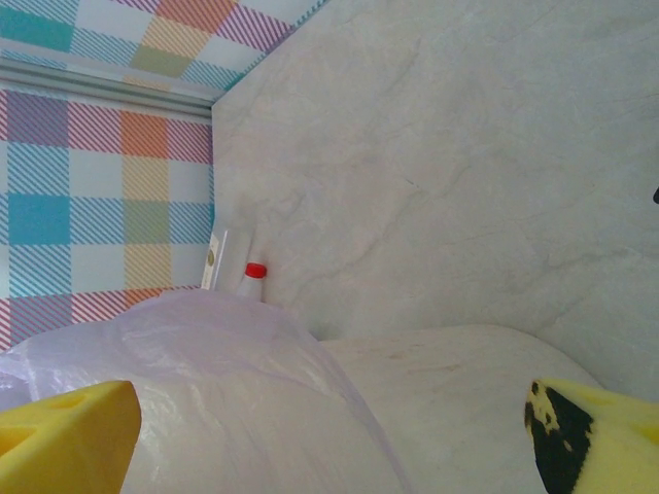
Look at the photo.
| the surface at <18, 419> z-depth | 7 cm |
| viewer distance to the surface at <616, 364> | 27 cm |
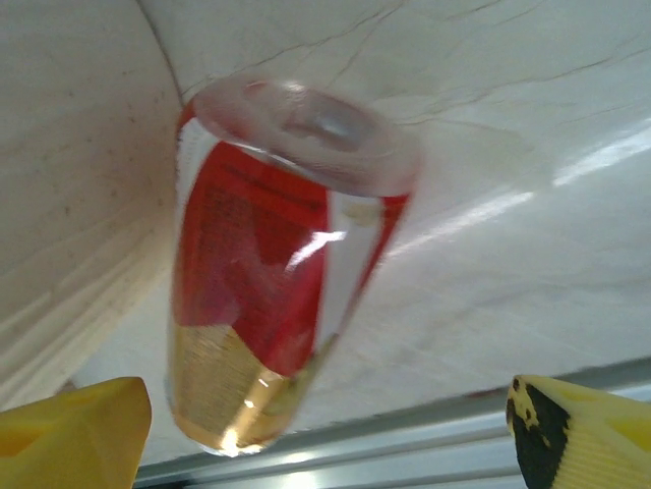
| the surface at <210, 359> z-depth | 13 cm |
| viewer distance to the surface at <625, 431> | 7 cm |
